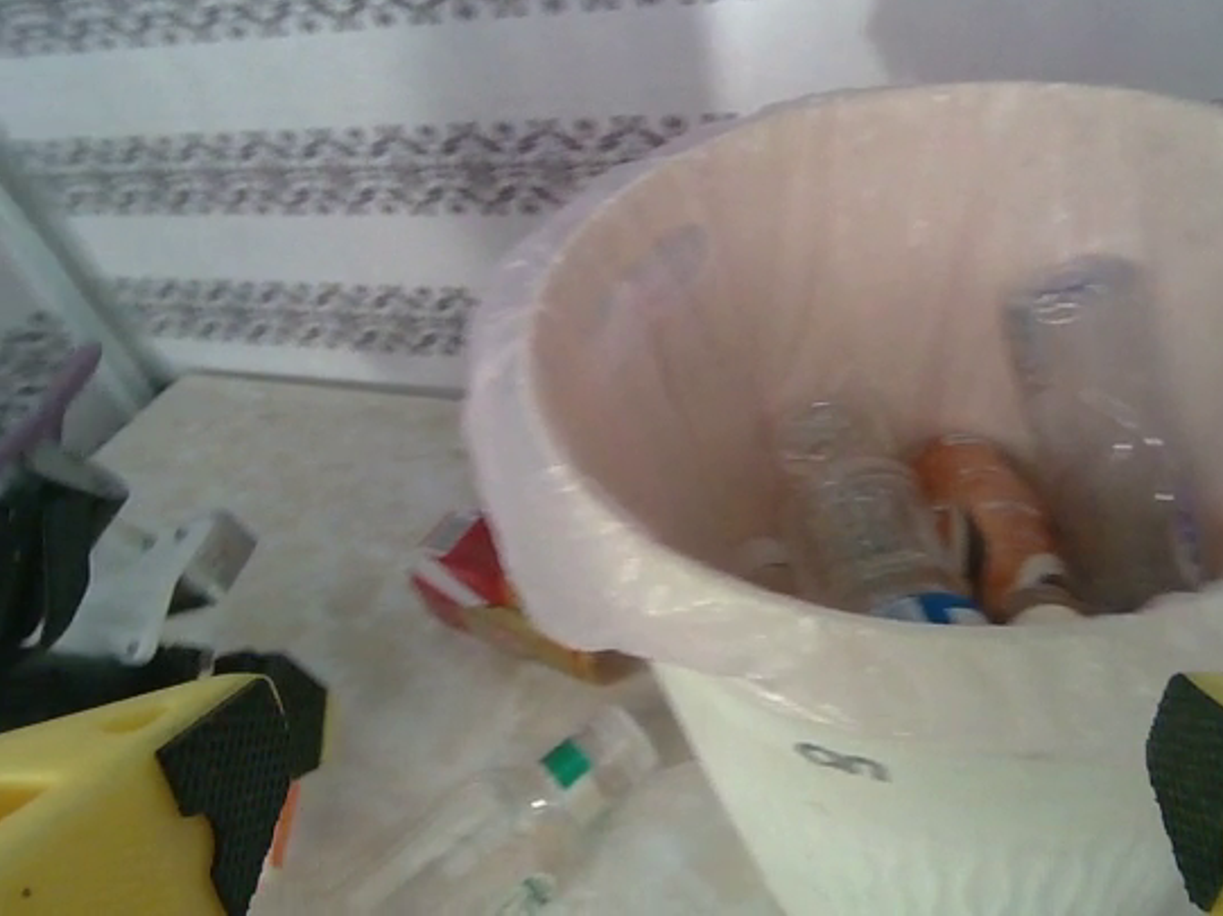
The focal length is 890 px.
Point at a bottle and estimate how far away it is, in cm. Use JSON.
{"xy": [864, 519], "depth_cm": 36.5}
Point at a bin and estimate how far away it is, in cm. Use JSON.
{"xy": [819, 247], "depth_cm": 39.4}
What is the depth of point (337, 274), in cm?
71.3
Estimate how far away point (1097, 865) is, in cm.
25.1
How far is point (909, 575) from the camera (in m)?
0.337
